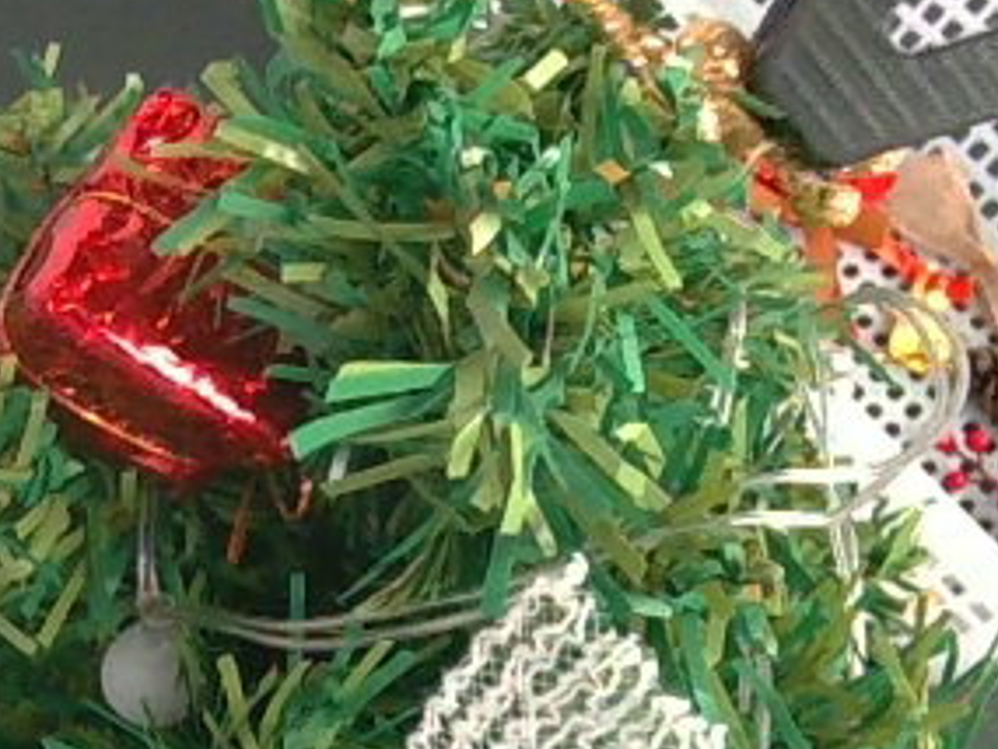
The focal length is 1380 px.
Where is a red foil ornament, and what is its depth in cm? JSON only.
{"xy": [124, 327], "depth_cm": 15.1}
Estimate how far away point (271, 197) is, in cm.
12.5
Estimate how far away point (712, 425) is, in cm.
14.3
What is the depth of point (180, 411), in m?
0.157
